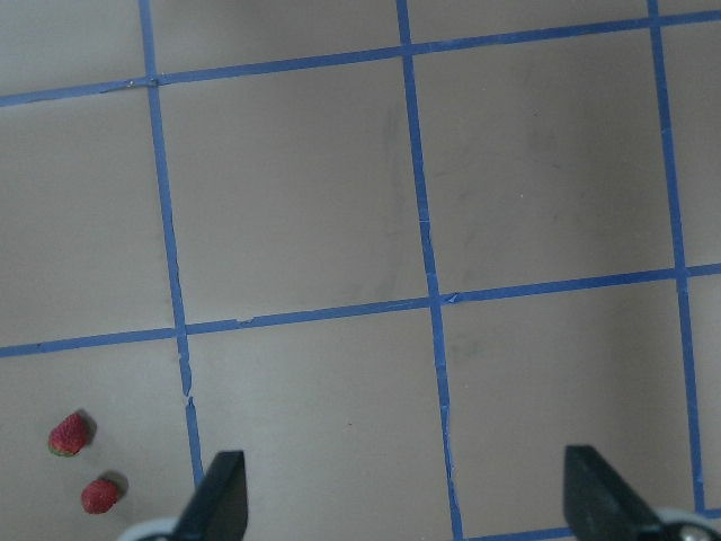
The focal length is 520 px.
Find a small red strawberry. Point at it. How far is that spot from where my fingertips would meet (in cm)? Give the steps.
Where the fingertips would meet: pixel (401, 460), depth ≈ 16.0 cm
Small red strawberry: pixel (69, 436), depth ≈ 47.7 cm
Forward = object depth - fingertip depth = 47.7 - 16.0 = 31.7 cm
Right of the fingertips ≈ -28.0 cm
Down from the fingertips ≈ 9.3 cm
Distance = sqrt(forward^2 + right^2 + down^2) = sqrt(31.7^2 + (-28.0)^2 + 9.3^2) = 43.3 cm
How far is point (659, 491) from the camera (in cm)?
50.4
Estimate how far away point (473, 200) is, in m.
0.50
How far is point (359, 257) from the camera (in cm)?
49.7
